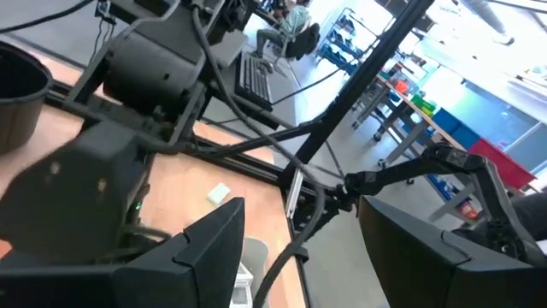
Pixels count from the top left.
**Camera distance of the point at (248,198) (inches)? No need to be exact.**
28 in.

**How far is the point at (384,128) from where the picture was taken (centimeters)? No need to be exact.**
471 cm.

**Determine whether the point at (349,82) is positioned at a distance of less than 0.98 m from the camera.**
Yep.

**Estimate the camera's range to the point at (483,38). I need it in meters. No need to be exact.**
4.45 m.

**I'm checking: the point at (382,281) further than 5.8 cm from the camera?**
Yep.

